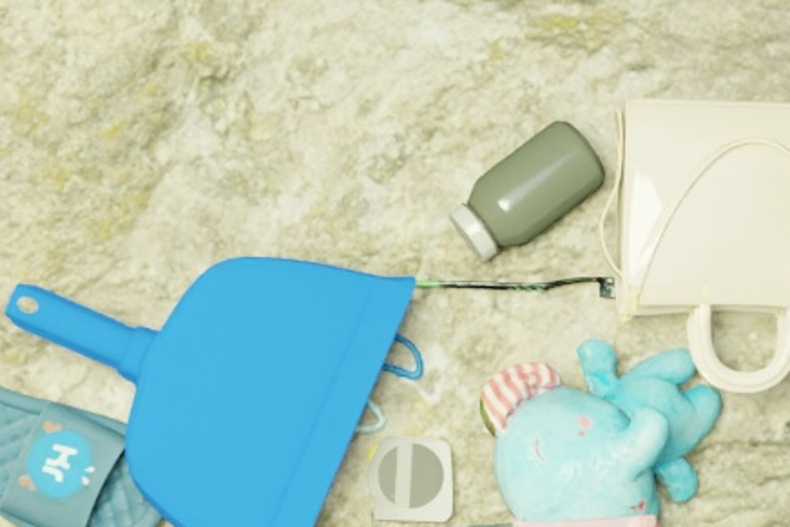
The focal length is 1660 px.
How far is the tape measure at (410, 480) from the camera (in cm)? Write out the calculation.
Edge pixels: (367, 480), (453, 480)
Physical span across the line of sight ≈ 6.3 cm
Apparent span = 453 - 367 = 86 px
Depth = focal length * physical span / apparent span = 1660 * 6.3 / 86 = 121.6 cm
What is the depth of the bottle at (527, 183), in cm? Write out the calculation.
Edge pixels: (466, 240), (591, 144)
Physical span across the line of sight ≈ 11.4 cm
Apparent span = sqrt((591 - 466)^2 + (240 - 144)^2) = 158 px
Depth = focal length * physical span / apparent span = 1660 * 11.4 / 158 = 119.8 cm
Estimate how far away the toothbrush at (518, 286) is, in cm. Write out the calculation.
Edge pixels: (419, 279), (614, 289)
Physical span across the line of sight ≈ 14.3 cm
Apparent span = sqrt((614 - 419)^2 + (289 - 279)^2) = 195 px
Depth = focal length * physical span / apparent span = 1660 * 14.3 / 195 = 121.7 cm
